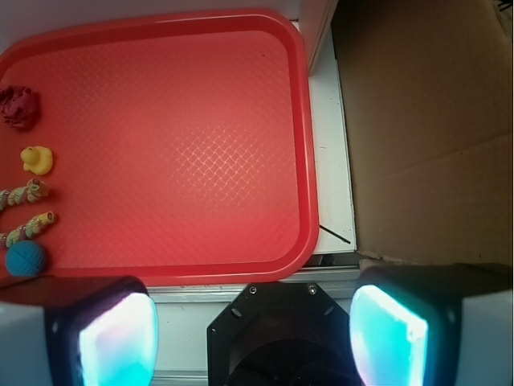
How wide is the yellow duck seen at (36,157) where the fingers would close on it? (Unit: cm)
That'd be about 3.0cm.
If I'm looking through this camera, how far away is the orange tray seen at (173,124)? (Unit: cm)
Looks like 30.6cm.
